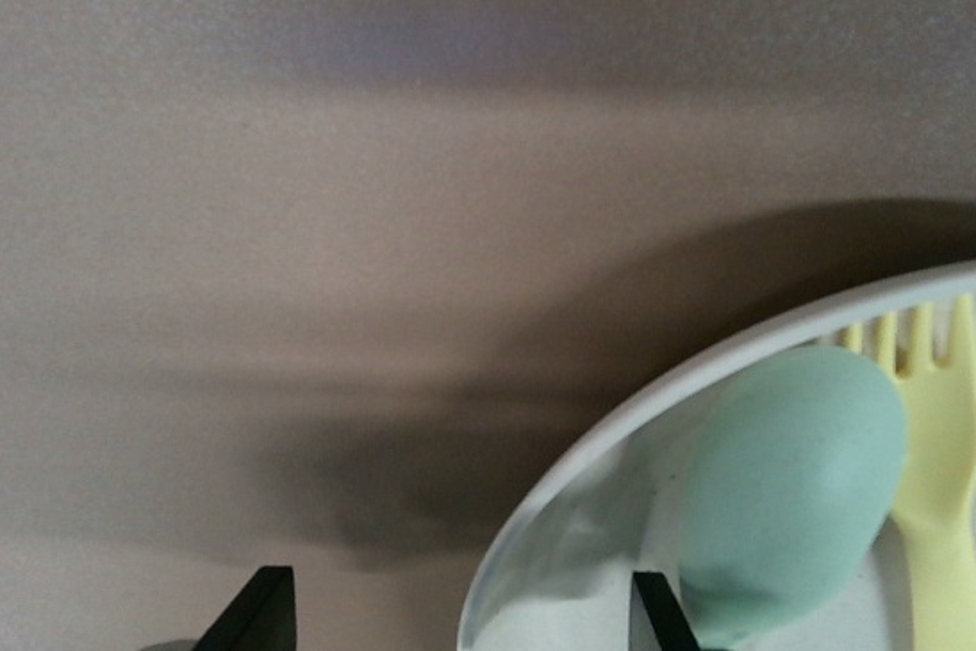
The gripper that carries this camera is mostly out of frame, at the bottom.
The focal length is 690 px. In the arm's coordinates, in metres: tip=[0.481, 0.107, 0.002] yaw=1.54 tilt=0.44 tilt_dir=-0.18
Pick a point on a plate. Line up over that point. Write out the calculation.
Plate: at (541, 650)
Spot straight below the gripper: (461, 620)
Offset right in the image ≈ 0.018 m
Offset up in the image ≈ -0.015 m
Image right, in the arm's axes = (cos(yaw), sin(yaw)) = (cos(1.54), sin(1.54)) = (0.031, 1.000)
Image up, in the arm's axes = (-sin(yaw), cos(yaw)) = (-1.000, 0.031)
Move = offset right × image right + offset up × image up = 0.018 × (0.031, 1.000) + (-0.015) × (-1.000, 0.031) = (0.016, 0.018) m
New position = tip + move = (0.481, 0.107) + (0.016, 0.018) = (0.497, 0.125) m
Distance to move = √(0.016² + 0.018²) = 0.024 m
Lined up before moving (within 0.02 m)? 0.024 ≥ 0.02, so no
